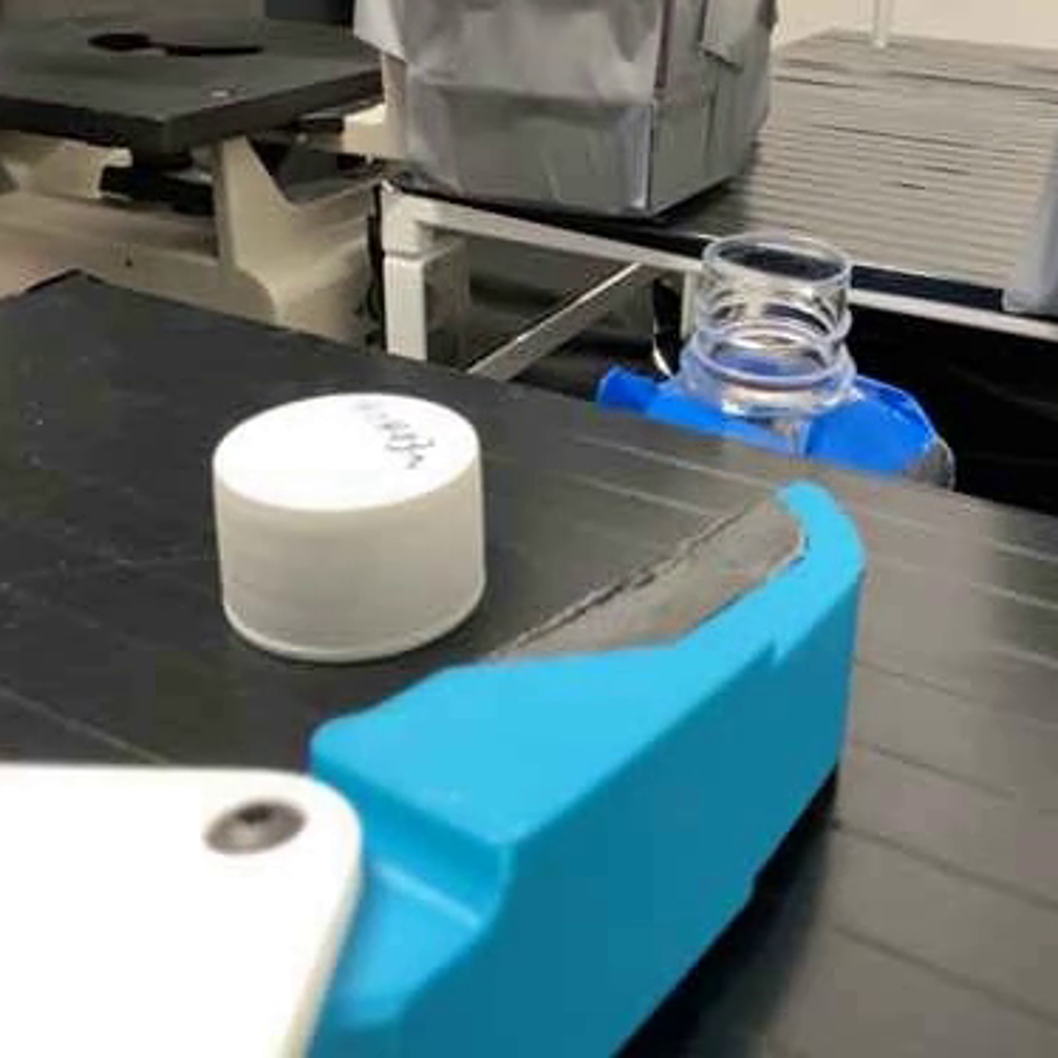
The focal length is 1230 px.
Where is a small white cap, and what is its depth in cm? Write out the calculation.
Location: (349, 493)
Endpoints: (342, 396), (357, 659)
Apparent size = sqrt((357 - 342)**2 + (659 - 396)**2) = 263 px
Real size ~ 4.0 cm
Depth = focal length * real size / apparent size = 1230 * 4.0 / 263 = 18.7 cm
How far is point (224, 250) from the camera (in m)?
0.428
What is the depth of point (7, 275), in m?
0.484
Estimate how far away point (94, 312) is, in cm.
29.6
